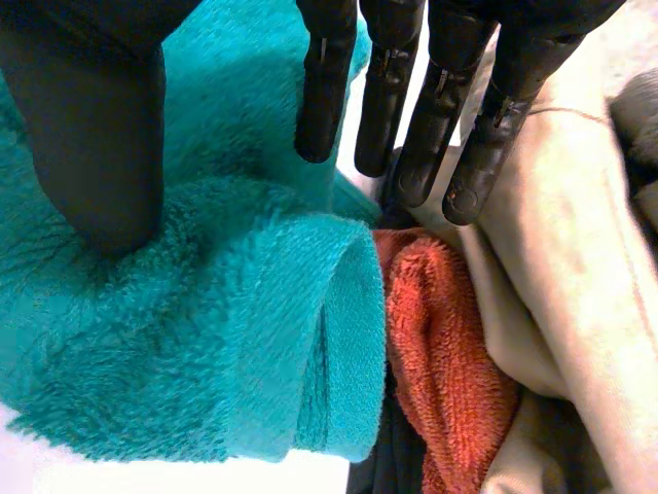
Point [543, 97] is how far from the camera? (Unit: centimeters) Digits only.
13.3
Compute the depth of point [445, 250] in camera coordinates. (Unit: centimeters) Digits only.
15.6
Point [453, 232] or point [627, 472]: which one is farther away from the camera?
point [453, 232]
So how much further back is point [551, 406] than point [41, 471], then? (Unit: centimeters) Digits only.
3.1
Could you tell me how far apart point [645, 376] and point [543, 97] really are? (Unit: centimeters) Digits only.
8.8
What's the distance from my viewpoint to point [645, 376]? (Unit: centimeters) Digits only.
9.9
